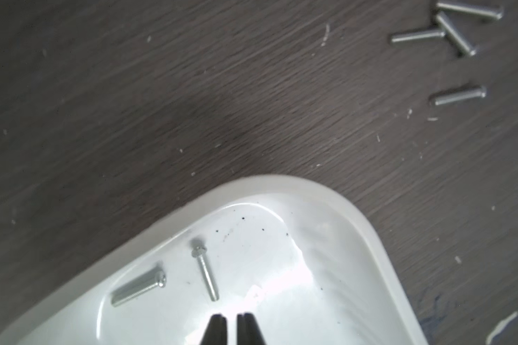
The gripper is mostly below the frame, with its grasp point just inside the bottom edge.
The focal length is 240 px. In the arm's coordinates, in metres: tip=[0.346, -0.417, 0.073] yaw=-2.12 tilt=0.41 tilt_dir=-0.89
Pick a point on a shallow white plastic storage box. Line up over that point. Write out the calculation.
Shallow white plastic storage box: pixel (300, 265)
Going straight down, the gripper lands at: (215, 275)
Gap right in the picture ≈ 0.055 m
Gap up in the picture ≈ 0.004 m
Picture right, in the arm's axes = (cos(yaw), sin(yaw)) = (cos(-2.12), sin(-2.12)) = (-0.522, -0.853)
Picture up, in the arm's axes = (-sin(yaw), cos(yaw)) = (0.853, -0.522)
Move = gap right × picture right + gap up × picture up = 0.055 × (-0.522, -0.853) + 0.004 × (0.853, -0.522) = (-0.025, -0.049) m
New position = tip + move = (0.346, -0.417) + (-0.025, -0.049) = (0.321, -0.466) m
Length of the move = √((-0.025)² + (-0.049)²) = 0.055 m
Already lined up (within 0.02 m)? 0.055 ≥ 0.02, so no
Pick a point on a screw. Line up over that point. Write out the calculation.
Screw: pixel (199, 250)
Going straight down, the gripper lands at: (215, 275)
Gap right in the picture ≈ -0.009 m
Gap up in the picture ≈ 0.016 m
Picture right, in the arm's axes = (cos(yaw), sin(yaw)) = (cos(-2.12), sin(-2.12)) = (-0.522, -0.853)
Picture up, in the arm's axes = (-sin(yaw), cos(yaw)) = (0.853, -0.522)
Move = gap right × picture right + gap up × picture up = -0.009 × (-0.522, -0.853) + 0.016 × (0.853, -0.522) = (0.018, -0.001) m
New position = tip + move = (0.346, -0.417) + (0.018, -0.001) = (0.364, -0.418) m
Length of the move = √(0.018² + (-0.001)²) = 0.018 m
Already lined up (within 0.02 m)? 0.018 < 0.02, so yes
